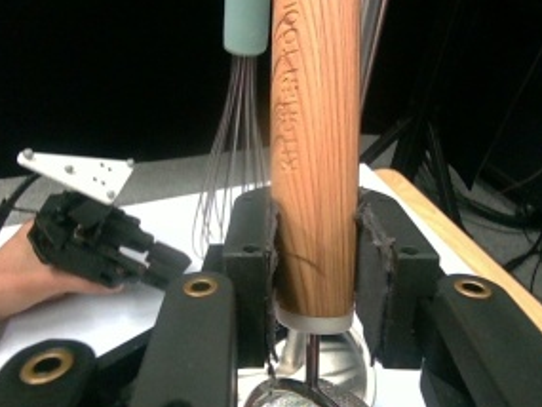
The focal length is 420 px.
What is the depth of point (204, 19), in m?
1.19
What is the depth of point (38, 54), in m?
1.07
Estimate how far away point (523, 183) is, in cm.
149.4
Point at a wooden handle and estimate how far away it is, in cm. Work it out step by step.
Position in the image: (314, 12)
Opposite edges: (272, 155), (356, 155)
Apparent span = 356 - 272 = 84 px
True span ≈ 2.0 cm
Distance from the camera = focal length * true span / apparent span = 420 * 2.0 / 84 = 10.0 cm
